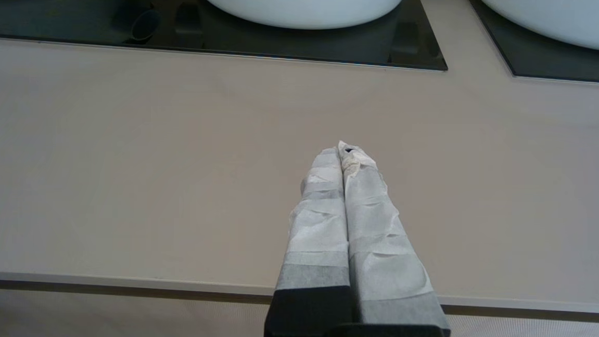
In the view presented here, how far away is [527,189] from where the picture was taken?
282 mm

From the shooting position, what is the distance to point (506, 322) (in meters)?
0.23

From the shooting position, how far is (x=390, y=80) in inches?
14.56

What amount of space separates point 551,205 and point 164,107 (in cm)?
36.6

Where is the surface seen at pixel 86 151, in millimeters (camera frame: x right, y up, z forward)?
(-189, 15, 304)

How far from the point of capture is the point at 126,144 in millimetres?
308

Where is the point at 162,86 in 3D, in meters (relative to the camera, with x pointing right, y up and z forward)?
(-0.144, 0.086, 0.358)

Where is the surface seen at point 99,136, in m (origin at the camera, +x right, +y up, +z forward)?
(-0.183, 0.029, 0.314)

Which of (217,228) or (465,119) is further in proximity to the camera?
(465,119)

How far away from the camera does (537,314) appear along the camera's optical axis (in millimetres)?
228

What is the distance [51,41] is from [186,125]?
0.22 metres

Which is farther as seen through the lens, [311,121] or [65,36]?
[65,36]

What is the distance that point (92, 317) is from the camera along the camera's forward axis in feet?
0.79

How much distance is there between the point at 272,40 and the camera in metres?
0.41

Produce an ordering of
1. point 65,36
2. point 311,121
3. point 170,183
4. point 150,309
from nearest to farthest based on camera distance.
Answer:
point 150,309 < point 170,183 < point 311,121 < point 65,36

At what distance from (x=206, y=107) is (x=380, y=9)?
0.25 metres

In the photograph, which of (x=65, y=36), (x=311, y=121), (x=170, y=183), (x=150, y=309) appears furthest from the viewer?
(x=65, y=36)

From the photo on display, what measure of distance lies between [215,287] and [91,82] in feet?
0.89

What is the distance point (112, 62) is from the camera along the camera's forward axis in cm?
38.2

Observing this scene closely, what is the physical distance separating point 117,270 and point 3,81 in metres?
0.27

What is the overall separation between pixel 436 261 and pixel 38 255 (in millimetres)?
287

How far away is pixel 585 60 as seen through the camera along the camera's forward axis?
0.39 metres
